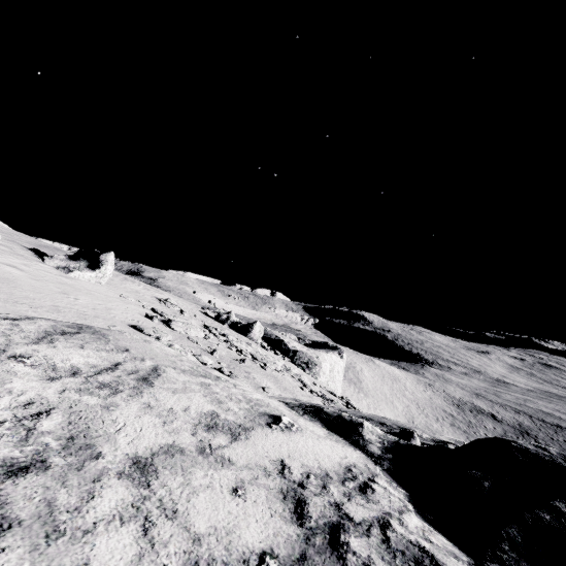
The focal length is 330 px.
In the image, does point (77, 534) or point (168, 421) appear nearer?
point (77, 534)

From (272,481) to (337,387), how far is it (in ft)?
174

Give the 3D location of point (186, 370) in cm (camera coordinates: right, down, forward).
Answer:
(-265, 242, 911)

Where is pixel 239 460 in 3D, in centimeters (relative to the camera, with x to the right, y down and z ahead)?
(-75, 310, 579)

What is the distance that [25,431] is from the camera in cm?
471

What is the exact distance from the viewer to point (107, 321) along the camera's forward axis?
49.1ft

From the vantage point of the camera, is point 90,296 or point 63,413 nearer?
point 63,413

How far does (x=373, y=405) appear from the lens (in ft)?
224

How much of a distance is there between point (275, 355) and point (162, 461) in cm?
3672

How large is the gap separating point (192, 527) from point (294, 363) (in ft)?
141

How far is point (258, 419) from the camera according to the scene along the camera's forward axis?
25.0ft

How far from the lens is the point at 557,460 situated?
26.1 feet

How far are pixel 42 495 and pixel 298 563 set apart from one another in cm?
316

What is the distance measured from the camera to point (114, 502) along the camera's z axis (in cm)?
411

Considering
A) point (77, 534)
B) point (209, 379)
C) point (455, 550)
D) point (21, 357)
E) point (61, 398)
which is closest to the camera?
point (77, 534)

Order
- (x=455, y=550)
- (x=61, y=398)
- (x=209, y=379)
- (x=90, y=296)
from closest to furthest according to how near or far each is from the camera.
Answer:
(x=455, y=550), (x=61, y=398), (x=209, y=379), (x=90, y=296)

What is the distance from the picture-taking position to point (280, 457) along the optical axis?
6251mm

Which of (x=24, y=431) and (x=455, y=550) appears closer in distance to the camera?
(x=24, y=431)

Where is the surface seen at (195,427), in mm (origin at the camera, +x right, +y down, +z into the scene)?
(-1681, 2787, 6393)

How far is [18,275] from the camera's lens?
14.8m

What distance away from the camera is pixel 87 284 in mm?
20610

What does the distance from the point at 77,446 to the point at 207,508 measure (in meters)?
2.07

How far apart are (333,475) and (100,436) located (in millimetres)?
4095
